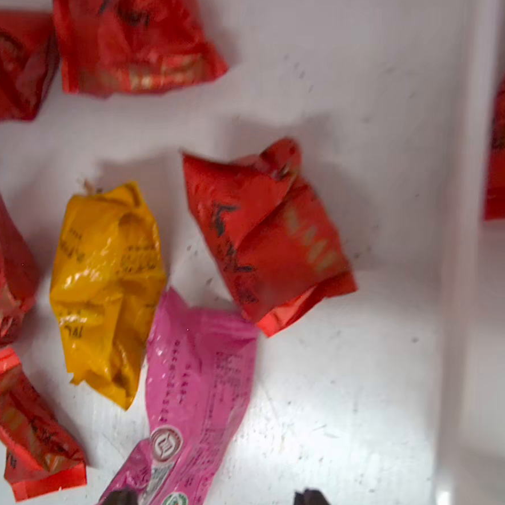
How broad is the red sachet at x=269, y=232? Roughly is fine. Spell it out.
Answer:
Five centimetres
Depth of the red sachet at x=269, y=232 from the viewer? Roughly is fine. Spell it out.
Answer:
Sixteen centimetres
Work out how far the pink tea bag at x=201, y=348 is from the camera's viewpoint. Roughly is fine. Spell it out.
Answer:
Eighteen centimetres
